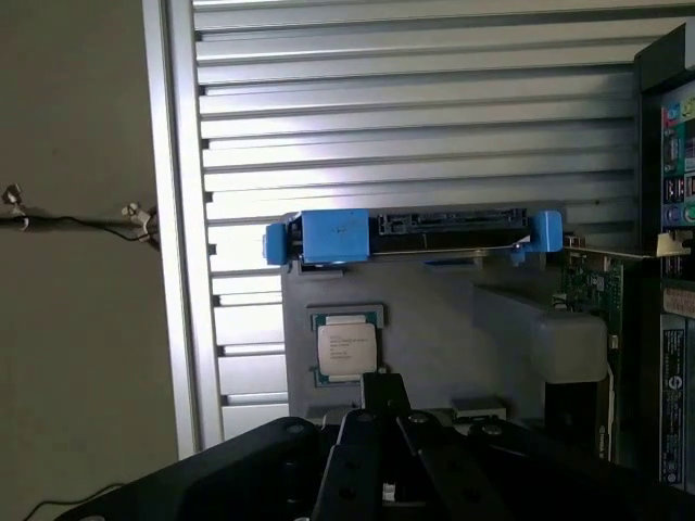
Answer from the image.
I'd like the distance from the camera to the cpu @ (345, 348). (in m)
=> Roughly 0.30 m from the viewpoint.
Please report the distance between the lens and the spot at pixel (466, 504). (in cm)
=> About 7 cm from the camera.
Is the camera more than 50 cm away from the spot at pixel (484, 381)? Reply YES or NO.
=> NO
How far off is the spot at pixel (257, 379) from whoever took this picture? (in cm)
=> Depth: 32 cm.
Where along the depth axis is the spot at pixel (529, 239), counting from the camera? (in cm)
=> Maybe 17 cm.
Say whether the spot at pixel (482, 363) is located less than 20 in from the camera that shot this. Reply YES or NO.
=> YES
